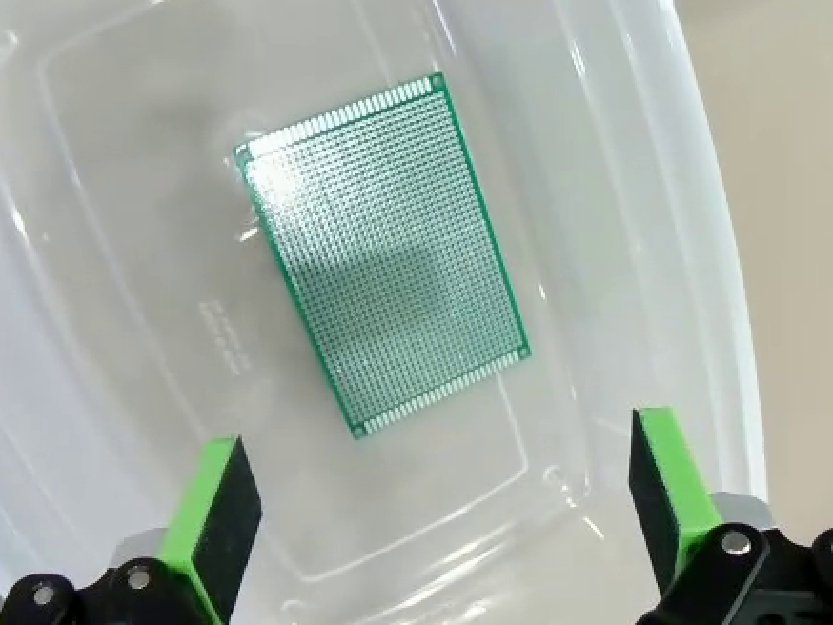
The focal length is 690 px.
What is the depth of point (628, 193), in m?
0.214
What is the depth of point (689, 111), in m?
0.173
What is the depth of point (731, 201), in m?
0.307
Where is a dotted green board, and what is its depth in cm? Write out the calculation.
Position in the image: (368, 199)
Edge pixels: (293, 293), (488, 221)
Apparent size = sqrt((488 - 293)^2 + (293 - 221)^2) = 208 px
Actual size: about 7.5 cm
Depth = focal length * actual size / apparent size = 690 * 7.5 / 208 = 24.9 cm
